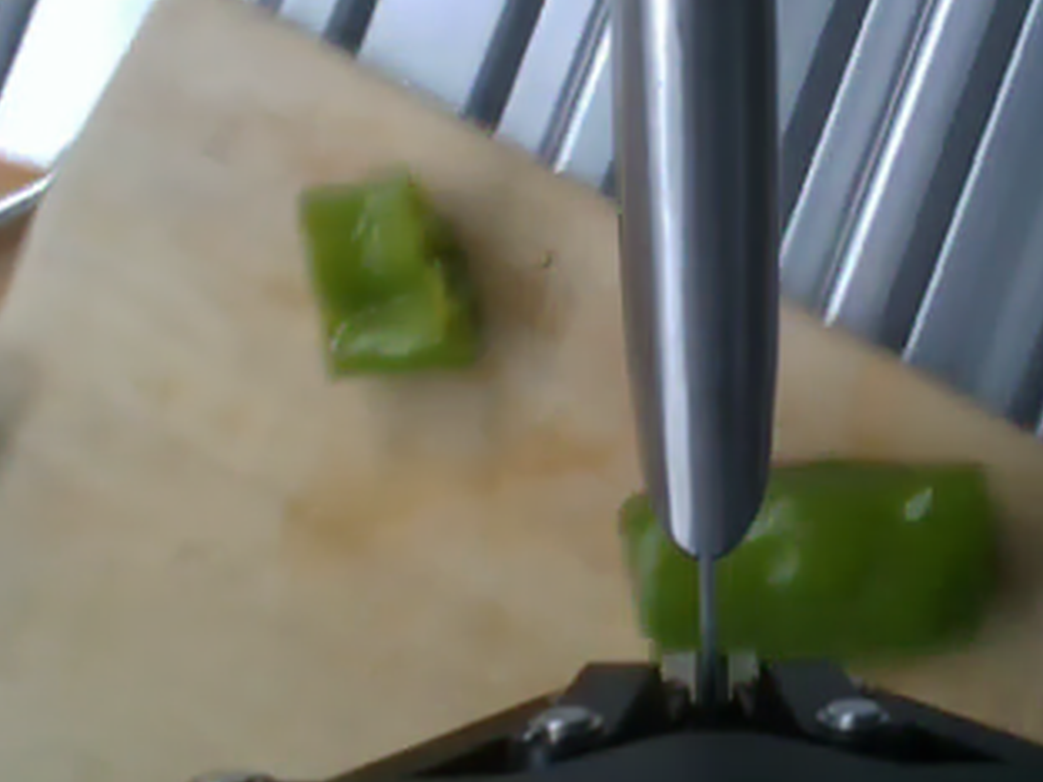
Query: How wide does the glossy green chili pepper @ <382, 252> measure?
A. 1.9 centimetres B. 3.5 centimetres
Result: B
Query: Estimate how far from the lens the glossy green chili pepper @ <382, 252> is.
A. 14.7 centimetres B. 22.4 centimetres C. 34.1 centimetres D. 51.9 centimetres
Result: C
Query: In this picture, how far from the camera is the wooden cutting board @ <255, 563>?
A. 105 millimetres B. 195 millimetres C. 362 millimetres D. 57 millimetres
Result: C
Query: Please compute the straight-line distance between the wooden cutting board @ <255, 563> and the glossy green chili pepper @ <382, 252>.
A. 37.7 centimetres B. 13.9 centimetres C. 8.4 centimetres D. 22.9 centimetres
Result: C
